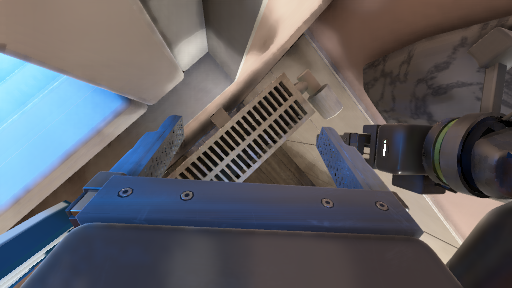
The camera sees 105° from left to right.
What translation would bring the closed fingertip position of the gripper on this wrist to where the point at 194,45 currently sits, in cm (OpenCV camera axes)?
(-5.1, -7.5, 0.9)

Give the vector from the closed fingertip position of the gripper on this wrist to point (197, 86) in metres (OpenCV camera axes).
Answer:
(-0.059, -0.051, 0.047)

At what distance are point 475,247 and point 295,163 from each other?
1.311m

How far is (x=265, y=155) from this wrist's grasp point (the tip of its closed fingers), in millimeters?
184

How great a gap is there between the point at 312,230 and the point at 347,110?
450 mm

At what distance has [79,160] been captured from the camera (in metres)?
0.145

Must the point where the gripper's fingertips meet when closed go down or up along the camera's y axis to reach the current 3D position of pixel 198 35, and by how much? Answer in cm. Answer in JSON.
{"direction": "up", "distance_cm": 7.9}

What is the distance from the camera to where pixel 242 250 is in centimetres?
5.4

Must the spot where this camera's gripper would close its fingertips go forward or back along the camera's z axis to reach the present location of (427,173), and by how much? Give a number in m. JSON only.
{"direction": "forward", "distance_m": 0.019}

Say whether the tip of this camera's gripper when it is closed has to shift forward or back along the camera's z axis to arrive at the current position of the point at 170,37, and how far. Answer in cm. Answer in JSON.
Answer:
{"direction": "back", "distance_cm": 3.0}

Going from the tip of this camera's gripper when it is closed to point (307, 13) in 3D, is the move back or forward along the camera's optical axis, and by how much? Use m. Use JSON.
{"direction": "forward", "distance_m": 0.047}

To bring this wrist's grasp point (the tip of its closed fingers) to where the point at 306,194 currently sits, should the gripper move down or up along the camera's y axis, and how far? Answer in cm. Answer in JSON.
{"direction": "down", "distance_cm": 2.9}

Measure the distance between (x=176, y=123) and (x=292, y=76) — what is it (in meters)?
0.461

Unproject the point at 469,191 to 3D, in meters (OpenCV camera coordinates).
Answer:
(0.168, 0.037, 0.157)

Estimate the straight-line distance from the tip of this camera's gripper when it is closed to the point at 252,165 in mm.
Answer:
184

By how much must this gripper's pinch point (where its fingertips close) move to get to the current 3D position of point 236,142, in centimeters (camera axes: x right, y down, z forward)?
(-3.1, 0.7, 18.2)

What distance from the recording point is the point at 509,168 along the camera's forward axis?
0.130 metres

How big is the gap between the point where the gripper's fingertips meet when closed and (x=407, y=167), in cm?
14.4

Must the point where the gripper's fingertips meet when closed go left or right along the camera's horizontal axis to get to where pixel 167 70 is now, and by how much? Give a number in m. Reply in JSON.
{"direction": "left", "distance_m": 0.056}

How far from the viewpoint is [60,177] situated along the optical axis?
0.474 ft
